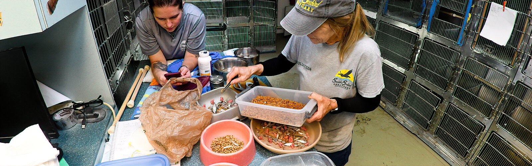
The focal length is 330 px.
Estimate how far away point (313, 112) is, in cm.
118.6
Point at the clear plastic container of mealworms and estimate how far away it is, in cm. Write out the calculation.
Location: (276, 111)
Edge pixels: (235, 101), (316, 108)
Apparent size = sqrt((316 - 235)^2 + (108 - 101)^2) = 81 px
Real size: about 29.1 cm
Distance from the camera = focal length * real size / apparent size = 330 * 29.1 / 81 = 118.6 cm
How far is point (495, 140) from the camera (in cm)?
177.5
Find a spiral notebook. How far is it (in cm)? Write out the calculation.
Location: (129, 141)
Edge pixels: (110, 150), (143, 134)
Apparent size = sqrt((143 - 110)^2 + (150 - 134)^2) = 37 px
Real size: about 13.5 cm
Distance from the camera = focal length * real size / apparent size = 330 * 13.5 / 37 = 120.4 cm
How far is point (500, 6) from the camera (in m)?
1.61
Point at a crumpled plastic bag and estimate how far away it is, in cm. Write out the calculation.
Location: (175, 119)
Edge pixels: (170, 160), (181, 77)
Apparent size = sqrt((181 - 170)^2 + (160 - 77)^2) = 84 px
Real size: about 28.7 cm
Distance from the camera = focal length * real size / apparent size = 330 * 28.7 / 84 = 112.8 cm
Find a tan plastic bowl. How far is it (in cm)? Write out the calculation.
Location: (310, 129)
Edge pixels: (253, 136), (321, 136)
Apparent size = 321 - 253 = 68 px
Real size: about 25.1 cm
Distance from the camera = focal length * real size / apparent size = 330 * 25.1 / 68 = 121.8 cm
